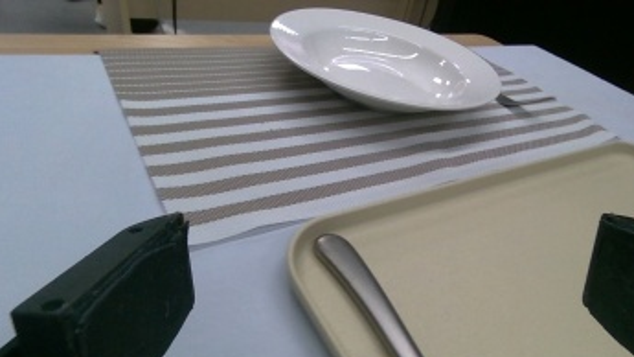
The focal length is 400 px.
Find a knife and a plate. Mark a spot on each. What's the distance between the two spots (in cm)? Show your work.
Knife: at (388, 332), depth ≈ 17.1 cm
Plate: at (383, 61), depth ≈ 41.8 cm
Offset in the image plane ≈ 21.6 cm
Depth offset = 41.8 - 17.1 = 24.7 cm
Distance = sqrt(offset in the image plane^2 + depth offset^2) = sqrt(21.6^2 + 24.7^2) = 32.8 cm
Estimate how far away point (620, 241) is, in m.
0.082
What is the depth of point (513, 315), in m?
0.201
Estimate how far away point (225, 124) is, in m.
0.284
